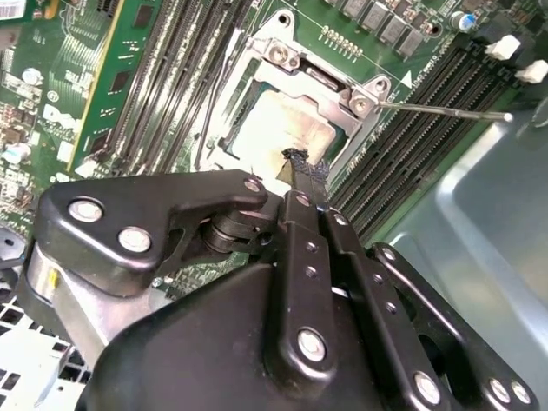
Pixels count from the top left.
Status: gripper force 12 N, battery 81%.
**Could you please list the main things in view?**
Circuit board, CPU, socket frame, memory slots, metal lever, robot gripper.

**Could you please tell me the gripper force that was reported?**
The reported gripper force is 12 N.

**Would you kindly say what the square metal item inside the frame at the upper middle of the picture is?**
A CPU in its socket.

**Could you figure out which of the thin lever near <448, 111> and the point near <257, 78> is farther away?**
point near <257, 78>

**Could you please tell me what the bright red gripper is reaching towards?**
The gripper is black, not red.

